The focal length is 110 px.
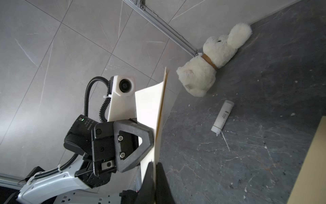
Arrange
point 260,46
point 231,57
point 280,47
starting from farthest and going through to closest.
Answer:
point 231,57 → point 260,46 → point 280,47

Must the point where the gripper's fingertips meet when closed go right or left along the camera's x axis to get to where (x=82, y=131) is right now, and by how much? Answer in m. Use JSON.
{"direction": "left", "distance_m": 0.143}

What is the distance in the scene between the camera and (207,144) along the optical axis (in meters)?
0.365

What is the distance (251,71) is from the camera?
337 mm

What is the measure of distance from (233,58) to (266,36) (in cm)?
9.7

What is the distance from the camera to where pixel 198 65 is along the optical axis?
1.428 ft

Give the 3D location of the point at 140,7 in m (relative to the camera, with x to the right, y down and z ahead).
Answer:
(-0.081, -0.490, 0.629)

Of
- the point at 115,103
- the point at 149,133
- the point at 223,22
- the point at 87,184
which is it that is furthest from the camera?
the point at 223,22

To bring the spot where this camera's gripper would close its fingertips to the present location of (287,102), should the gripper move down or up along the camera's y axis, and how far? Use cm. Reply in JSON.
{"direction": "up", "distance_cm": 5.0}

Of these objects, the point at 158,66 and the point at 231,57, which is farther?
the point at 158,66

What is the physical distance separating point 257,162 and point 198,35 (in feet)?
1.985

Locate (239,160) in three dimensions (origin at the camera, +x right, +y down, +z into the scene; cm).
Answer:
(19.8, 12.9, 27.0)

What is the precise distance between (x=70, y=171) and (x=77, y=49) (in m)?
0.558

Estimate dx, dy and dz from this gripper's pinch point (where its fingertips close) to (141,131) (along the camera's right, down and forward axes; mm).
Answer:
(-15, -21, 31)

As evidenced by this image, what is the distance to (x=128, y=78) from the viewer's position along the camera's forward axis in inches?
7.68

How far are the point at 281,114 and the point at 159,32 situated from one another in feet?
2.198

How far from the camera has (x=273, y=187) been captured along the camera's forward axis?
20.7 centimetres

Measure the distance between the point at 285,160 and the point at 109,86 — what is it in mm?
339

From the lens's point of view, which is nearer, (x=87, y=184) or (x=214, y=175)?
(x=87, y=184)

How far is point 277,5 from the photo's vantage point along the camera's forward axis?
0.348m

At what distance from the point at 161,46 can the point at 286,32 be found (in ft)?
1.764

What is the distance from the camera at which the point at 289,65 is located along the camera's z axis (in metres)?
0.262

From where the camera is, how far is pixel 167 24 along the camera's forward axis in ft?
2.230

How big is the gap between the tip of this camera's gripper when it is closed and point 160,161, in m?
0.513

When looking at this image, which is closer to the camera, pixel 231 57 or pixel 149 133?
pixel 149 133

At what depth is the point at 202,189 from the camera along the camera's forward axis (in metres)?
0.318

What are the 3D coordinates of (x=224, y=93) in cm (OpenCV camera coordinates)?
(23.3, -2.7, 39.0)
